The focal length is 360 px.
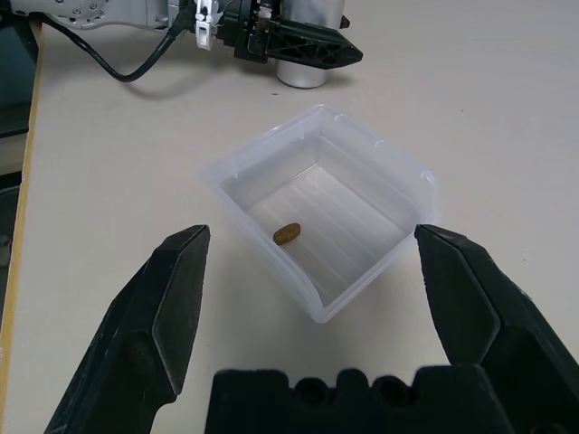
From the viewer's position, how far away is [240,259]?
217mm

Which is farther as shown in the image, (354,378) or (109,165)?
(109,165)

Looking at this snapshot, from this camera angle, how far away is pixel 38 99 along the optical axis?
1.041ft

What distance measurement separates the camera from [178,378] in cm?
8.7

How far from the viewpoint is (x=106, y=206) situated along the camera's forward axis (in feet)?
0.79

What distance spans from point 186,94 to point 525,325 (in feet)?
1.07

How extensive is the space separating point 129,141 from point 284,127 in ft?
0.43

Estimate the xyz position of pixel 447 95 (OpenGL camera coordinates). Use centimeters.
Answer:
(15.4, 11.5, -33.1)

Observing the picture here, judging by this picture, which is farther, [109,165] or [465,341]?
[109,165]

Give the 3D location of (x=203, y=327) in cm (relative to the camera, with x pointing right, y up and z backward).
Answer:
(-4.2, -5.8, -18.9)

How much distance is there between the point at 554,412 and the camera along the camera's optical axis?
0.07 m

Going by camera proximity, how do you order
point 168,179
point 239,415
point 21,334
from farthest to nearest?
1. point 168,179
2. point 21,334
3. point 239,415

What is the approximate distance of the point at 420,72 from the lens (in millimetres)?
358

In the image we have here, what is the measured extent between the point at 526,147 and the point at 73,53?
43.9 centimetres

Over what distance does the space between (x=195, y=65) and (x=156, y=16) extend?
0.233 feet

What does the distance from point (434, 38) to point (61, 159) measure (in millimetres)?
403

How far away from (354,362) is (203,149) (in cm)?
19.0

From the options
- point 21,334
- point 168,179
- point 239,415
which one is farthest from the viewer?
point 168,179

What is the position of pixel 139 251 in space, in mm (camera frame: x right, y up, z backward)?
(-87, -21, -218)

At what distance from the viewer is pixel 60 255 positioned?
21.5 centimetres

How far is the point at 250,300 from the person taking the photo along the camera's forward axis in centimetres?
19.9

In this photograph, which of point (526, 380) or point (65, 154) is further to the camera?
point (65, 154)

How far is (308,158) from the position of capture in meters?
0.26
